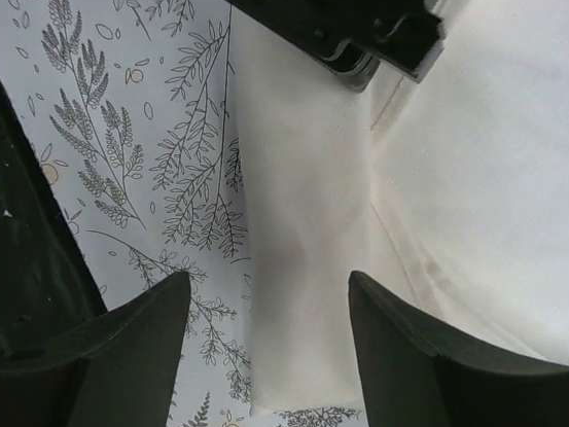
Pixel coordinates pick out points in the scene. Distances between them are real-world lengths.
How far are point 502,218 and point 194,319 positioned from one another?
0.17m

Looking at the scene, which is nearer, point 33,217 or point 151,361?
point 151,361

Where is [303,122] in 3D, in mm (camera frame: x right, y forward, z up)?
(9, 193, 43)

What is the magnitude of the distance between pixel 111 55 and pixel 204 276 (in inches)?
4.58

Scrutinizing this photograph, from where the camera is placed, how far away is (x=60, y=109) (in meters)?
0.19

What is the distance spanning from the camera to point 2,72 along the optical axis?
0.19 m

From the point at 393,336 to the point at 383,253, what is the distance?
120mm

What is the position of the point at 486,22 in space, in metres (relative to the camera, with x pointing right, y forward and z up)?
(0.091, 0.188, 0.087)

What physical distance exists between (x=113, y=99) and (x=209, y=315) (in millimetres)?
120

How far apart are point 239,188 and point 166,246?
0.05m

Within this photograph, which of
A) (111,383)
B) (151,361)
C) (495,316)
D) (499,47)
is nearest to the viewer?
(111,383)

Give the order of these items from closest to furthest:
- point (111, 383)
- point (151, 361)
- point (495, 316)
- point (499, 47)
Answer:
point (111, 383)
point (151, 361)
point (499, 47)
point (495, 316)

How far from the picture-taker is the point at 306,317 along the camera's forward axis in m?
0.21

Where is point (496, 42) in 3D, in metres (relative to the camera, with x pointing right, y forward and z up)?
(0.097, 0.190, 0.078)

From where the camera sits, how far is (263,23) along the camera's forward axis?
0.10 metres

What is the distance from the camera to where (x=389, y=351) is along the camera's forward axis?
97 millimetres

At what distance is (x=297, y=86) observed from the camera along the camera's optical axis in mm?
190

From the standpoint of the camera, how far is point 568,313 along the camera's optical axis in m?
0.22

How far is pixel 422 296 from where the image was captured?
21.6cm

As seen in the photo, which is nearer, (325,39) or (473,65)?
(325,39)

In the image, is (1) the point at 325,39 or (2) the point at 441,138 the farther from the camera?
(2) the point at 441,138

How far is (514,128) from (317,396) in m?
0.17

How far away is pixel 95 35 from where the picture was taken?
0.19 meters
